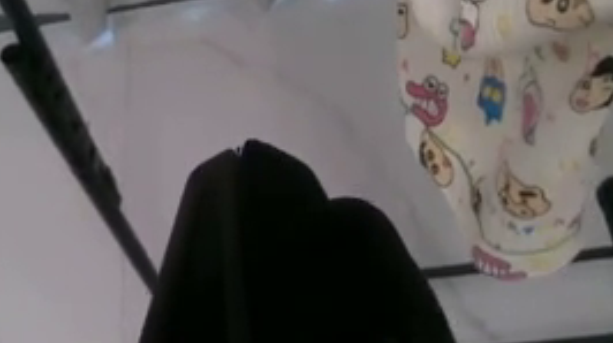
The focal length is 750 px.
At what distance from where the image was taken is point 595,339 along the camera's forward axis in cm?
122.1

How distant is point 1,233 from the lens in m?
1.354

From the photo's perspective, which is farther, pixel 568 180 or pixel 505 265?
pixel 505 265

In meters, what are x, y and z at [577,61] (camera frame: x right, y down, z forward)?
(0.152, -0.063, 0.464)

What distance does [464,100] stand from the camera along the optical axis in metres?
0.631

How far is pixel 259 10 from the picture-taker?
5.257 feet

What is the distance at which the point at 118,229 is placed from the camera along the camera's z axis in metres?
0.870

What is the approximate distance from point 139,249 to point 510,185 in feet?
1.667

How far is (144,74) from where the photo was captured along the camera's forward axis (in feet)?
5.042

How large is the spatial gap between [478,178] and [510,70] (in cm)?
11.1

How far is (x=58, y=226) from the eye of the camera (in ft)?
4.452

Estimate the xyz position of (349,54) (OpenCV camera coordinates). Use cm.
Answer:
(7.8, -23.2, 153.3)

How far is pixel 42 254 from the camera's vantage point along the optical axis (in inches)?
52.37

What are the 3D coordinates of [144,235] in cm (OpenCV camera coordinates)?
(-29.9, 11.9, 135.1)

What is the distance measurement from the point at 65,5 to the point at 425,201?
821 mm

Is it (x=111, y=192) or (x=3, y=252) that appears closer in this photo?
(x=111, y=192)

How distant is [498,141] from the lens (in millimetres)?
591

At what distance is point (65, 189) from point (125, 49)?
0.354m

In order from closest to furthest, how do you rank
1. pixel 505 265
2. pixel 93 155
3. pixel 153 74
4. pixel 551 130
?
pixel 551 130
pixel 505 265
pixel 93 155
pixel 153 74

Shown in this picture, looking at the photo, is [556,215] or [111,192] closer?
[556,215]

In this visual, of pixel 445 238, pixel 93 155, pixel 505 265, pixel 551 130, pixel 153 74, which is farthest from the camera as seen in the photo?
pixel 153 74

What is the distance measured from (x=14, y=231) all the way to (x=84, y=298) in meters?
0.205

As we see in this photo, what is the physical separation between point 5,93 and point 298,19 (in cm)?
63.3
